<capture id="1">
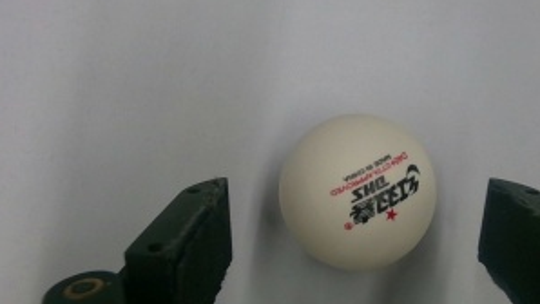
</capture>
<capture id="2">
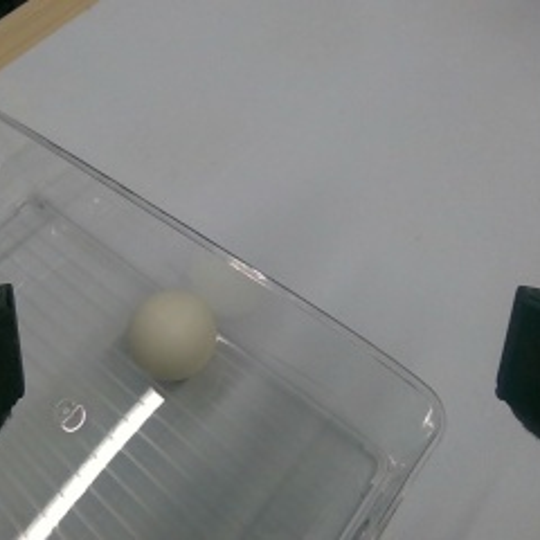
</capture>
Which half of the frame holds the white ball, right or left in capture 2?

left

